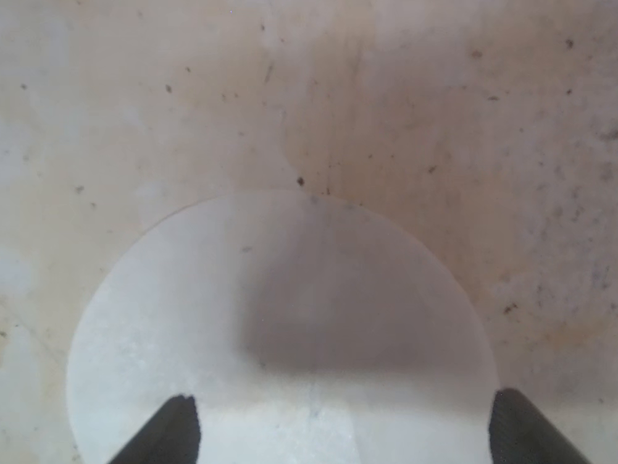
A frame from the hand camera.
Locate the paper and estimate the distance from the camera (inches). Answer in JSON.
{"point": [281, 341], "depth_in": 4.8}

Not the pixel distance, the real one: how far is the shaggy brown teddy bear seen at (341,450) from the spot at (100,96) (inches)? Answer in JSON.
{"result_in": null}

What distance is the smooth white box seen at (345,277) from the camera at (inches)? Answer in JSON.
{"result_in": null}

